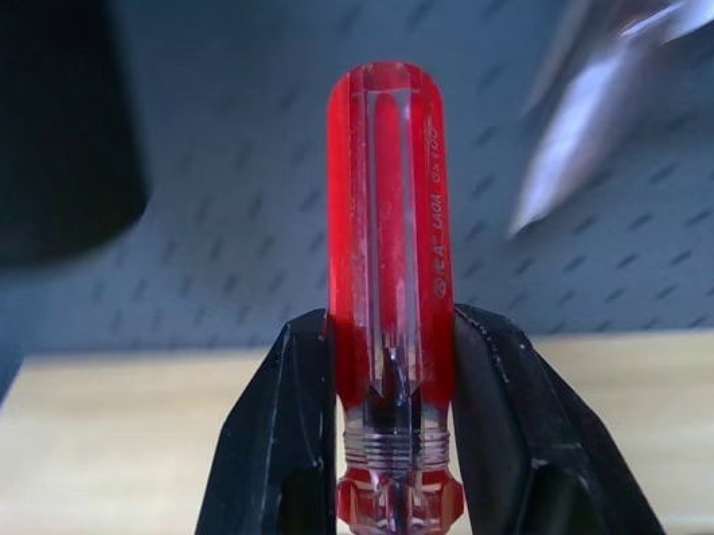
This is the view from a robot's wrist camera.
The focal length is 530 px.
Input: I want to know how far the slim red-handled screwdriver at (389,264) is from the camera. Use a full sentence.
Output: The camera is separated from the slim red-handled screwdriver at (389,264) by 9.8cm.
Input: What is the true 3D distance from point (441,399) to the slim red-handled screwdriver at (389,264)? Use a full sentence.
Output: The vector from point (441,399) to the slim red-handled screwdriver at (389,264) has a length of 2.6cm.
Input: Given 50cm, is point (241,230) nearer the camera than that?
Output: Yep
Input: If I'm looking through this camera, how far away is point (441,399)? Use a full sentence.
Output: The distance between the lens and point (441,399) is 9.6cm.
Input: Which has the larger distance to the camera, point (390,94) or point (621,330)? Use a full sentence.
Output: Of point (390,94) and point (621,330), the one farther from the camera is point (621,330).
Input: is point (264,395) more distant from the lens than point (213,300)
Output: Nope
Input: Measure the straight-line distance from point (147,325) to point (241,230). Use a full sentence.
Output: The estimated distance from point (241,230) to point (147,325) is 10.9cm.
